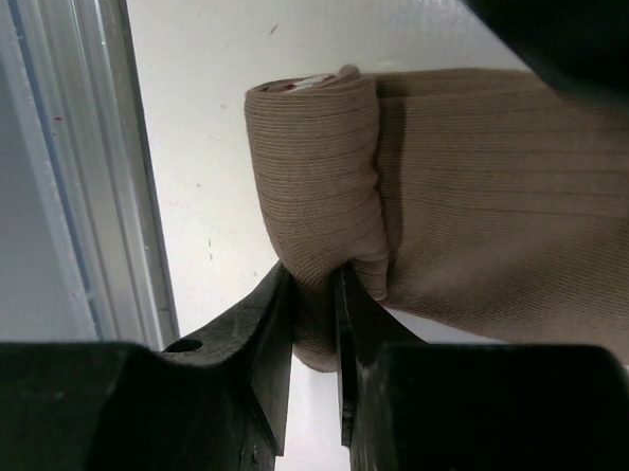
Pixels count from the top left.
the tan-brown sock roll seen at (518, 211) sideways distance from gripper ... 54 mm to the right
